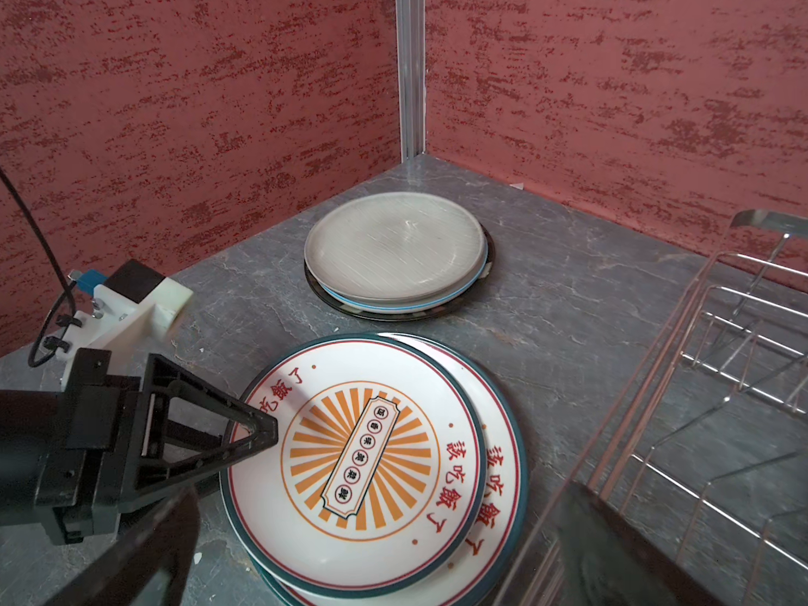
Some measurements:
With the white sunburst plate at (355, 504) as the reference, the rack at (762, 391) lies to the right in the picture.
The vertical direction in the picture that takes the rack at (762, 391) to the white sunburst plate at (355, 504) is down.
